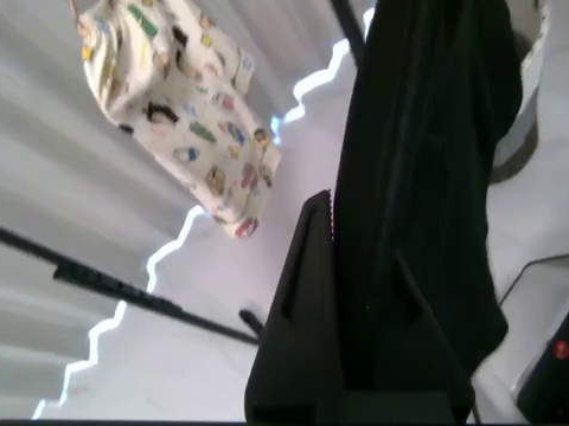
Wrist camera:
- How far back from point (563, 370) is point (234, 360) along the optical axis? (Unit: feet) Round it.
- 2ft
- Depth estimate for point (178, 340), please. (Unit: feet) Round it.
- 4ft
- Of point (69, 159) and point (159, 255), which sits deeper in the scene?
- Point (159, 255)
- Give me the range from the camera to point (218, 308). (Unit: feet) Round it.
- 4ft
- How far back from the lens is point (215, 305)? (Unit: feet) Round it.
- 4ft
